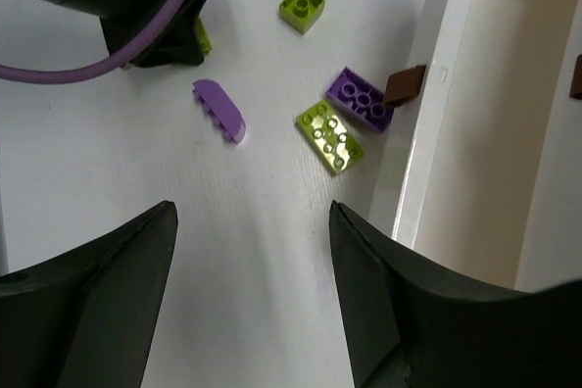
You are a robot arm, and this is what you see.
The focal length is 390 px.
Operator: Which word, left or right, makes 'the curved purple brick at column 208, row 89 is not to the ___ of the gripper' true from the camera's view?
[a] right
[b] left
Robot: [a] right
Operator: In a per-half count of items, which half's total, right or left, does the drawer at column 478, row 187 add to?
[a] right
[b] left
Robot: [a] right
